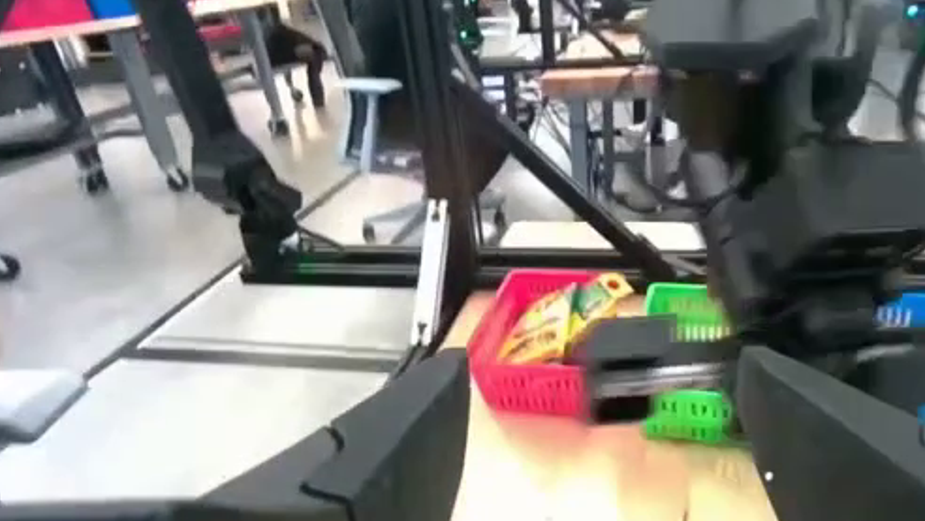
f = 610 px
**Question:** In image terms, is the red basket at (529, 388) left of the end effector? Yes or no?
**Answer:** Yes.

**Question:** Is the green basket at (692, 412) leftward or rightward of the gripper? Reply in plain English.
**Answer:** To grasp the green basket at (692, 412), the jaws have to slide right.

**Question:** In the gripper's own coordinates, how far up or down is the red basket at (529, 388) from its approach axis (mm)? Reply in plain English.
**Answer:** The TCP, moving up or down in the gripper's frame to center on the red basket at (529, 388), needs to go 201 millimetres down.

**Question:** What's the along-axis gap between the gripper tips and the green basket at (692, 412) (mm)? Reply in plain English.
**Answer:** Along the gripper's pointing direction, the green basket at (692, 412) lies ahead of the fingertips by 277 millimetres.

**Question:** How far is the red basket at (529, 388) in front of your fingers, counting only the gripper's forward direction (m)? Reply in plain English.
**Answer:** Along the gripper's pointing direction, the red basket at (529, 388) lies ahead of the fingertips by 0.324 metres.

